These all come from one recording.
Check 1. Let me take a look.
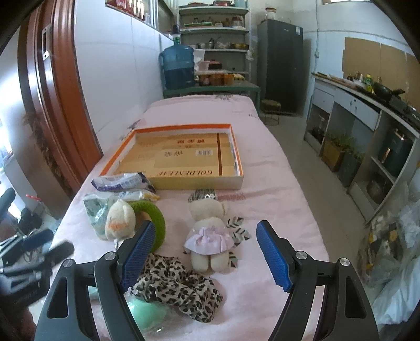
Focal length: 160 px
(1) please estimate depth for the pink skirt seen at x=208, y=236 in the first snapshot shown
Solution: 19.9 cm.
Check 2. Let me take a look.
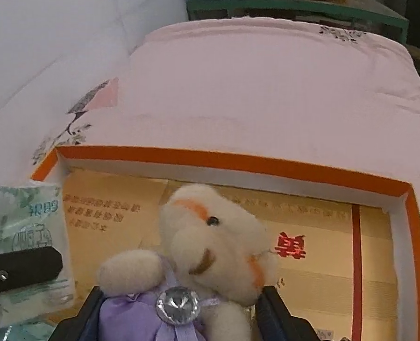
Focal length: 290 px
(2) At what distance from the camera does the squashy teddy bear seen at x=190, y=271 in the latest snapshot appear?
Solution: 9.4 cm.
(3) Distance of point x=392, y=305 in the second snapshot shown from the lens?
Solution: 13.9 cm.
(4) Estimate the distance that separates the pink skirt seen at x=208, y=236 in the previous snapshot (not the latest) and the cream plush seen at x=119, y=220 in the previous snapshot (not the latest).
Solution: 11.0 cm.
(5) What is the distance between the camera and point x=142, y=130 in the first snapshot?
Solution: 46.1 cm.
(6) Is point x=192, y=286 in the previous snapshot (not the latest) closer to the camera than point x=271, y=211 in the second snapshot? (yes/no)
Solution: Yes.
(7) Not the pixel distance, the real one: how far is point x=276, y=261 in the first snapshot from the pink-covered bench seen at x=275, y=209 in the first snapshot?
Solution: 20.0 cm.
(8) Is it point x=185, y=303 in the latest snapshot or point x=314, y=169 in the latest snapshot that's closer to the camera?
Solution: Point x=185, y=303 in the latest snapshot.
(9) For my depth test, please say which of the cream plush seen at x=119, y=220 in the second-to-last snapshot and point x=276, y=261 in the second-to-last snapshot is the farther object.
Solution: The cream plush seen at x=119, y=220 in the second-to-last snapshot.
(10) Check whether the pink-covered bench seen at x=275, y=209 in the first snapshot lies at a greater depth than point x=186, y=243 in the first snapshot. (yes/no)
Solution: Yes.
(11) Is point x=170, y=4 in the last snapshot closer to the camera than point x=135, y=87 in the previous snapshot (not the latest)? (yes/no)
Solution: No.
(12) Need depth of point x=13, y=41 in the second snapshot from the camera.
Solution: 28.1 cm.
